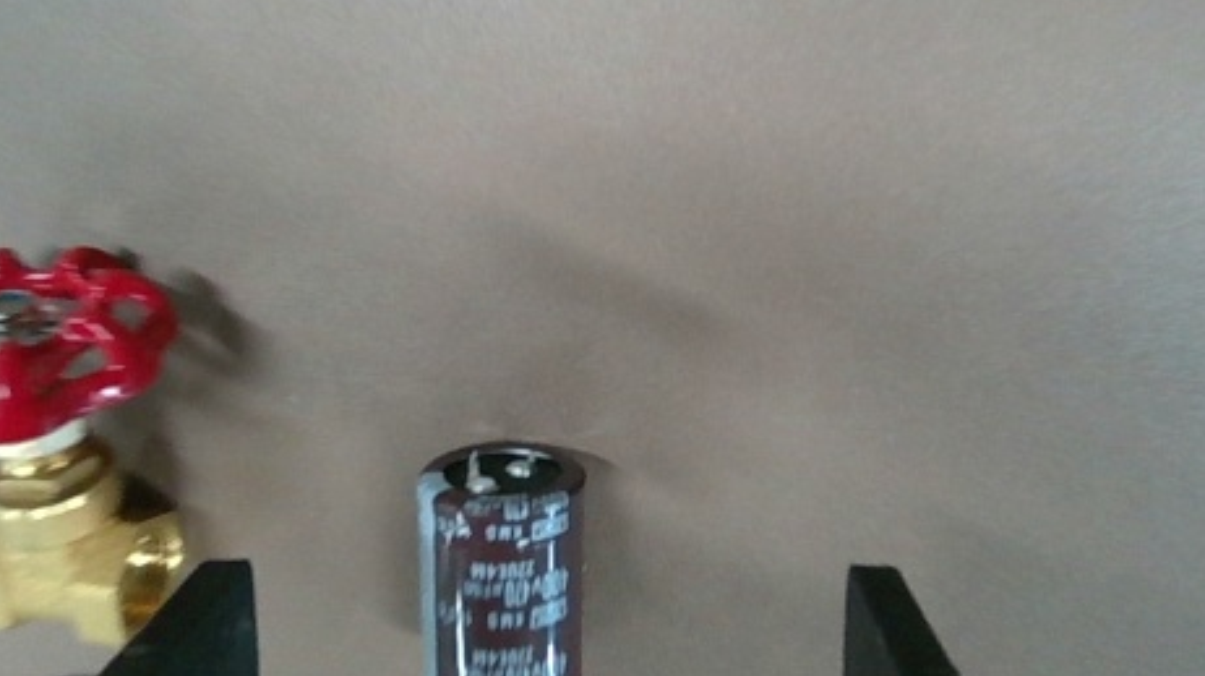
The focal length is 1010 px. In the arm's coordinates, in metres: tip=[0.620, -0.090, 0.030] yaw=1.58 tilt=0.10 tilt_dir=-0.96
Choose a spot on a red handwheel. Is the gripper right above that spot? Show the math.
Red handwheel: at (19, 437)
Going straight down, the gripper lands at: (559, 587)
Error right in the picture ~ -0.084 m
Error up in the picture ~ 0.032 m
Picture right, in the arm's axes = (cos(yaw), sin(yaw)) = (cos(1.58), sin(1.58)) = (-0.009, 1.000)
Picture up, in the arm's axes = (-sin(yaw), cos(yaw)) = (-1.000, -0.009)
Move = error right * picture right + error up * picture up = -0.084 * (-0.009, 1.000) + 0.032 * (-1.000, -0.009) = (-0.031, -0.084) m
Target = tip + move = (0.620, -0.090) + (-0.031, -0.084) = (0.589, -0.174) m
Distance to move = sqrt((-0.031)**2 + (-0.084)**2) = 0.090 m
Lined up (within 0.02 m)? 0.090 >= 0.02, so no
